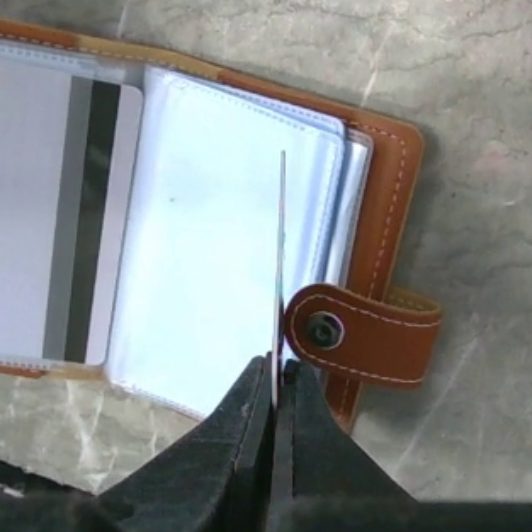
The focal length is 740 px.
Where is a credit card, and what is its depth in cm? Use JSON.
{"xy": [279, 259], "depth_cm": 19.1}
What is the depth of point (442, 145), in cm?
17.6
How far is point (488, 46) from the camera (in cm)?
16.5
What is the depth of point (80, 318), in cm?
21.7
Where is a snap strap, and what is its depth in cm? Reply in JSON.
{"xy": [364, 335], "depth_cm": 16.7}
